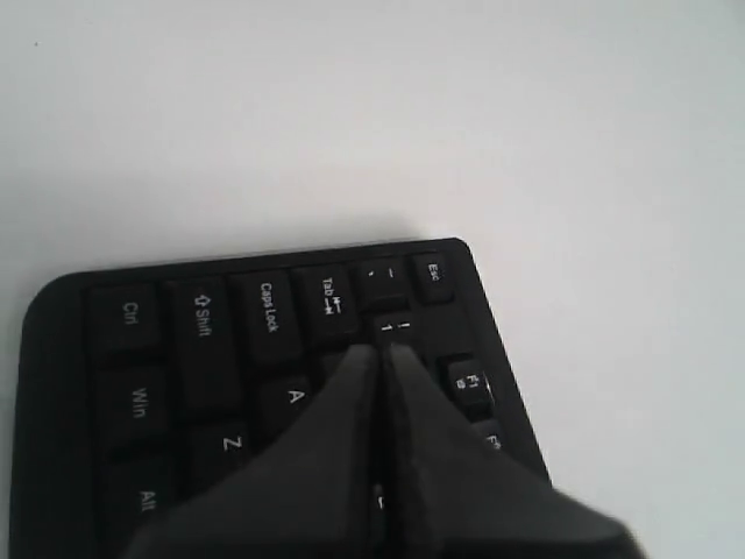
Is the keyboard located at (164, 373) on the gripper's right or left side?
Left.
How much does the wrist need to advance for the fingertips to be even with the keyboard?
3.3 cm.
